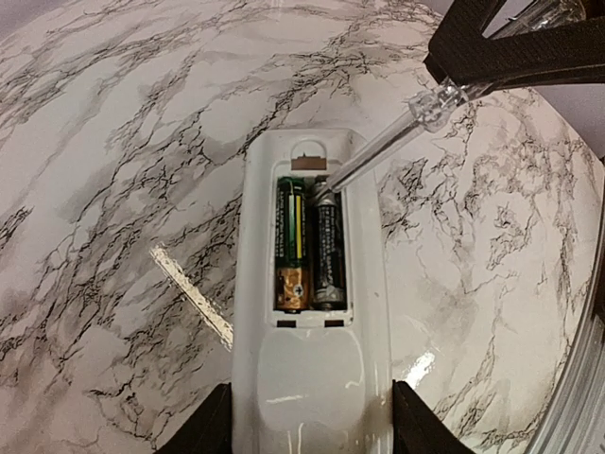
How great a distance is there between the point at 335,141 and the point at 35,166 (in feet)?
0.761

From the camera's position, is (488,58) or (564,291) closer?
(488,58)

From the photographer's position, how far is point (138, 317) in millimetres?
161

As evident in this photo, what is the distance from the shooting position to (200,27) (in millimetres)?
268

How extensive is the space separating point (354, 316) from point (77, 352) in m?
0.165

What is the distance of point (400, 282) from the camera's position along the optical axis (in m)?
0.199

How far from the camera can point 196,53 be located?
251 mm

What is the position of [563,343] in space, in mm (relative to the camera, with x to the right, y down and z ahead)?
(220, 94, 202)

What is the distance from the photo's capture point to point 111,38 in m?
0.247

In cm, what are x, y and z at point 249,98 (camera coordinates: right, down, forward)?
(-4.7, -10.8, 23.7)

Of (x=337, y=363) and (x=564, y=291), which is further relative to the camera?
(x=564, y=291)

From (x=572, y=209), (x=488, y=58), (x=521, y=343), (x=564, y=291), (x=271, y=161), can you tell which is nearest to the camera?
(x=488, y=58)

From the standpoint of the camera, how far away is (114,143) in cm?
20.1

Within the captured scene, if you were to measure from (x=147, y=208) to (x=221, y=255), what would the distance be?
59 millimetres

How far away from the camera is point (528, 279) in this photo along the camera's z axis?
21.9cm

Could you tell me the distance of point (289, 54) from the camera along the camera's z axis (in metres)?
0.268

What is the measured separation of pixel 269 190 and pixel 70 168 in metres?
0.184
